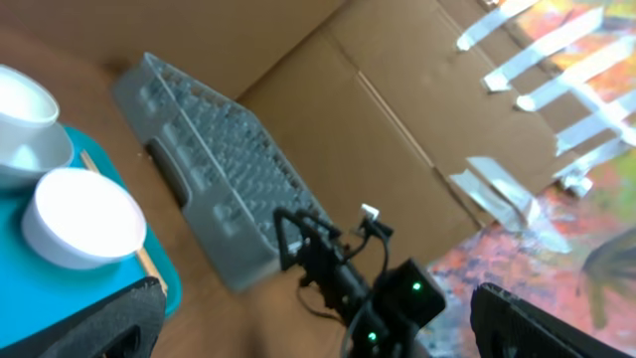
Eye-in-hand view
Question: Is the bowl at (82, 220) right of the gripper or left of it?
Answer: left

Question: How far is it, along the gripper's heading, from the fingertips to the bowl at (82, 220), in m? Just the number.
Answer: 0.213

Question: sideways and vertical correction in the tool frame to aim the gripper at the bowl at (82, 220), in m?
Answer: left: 0.249 and down: 0.114

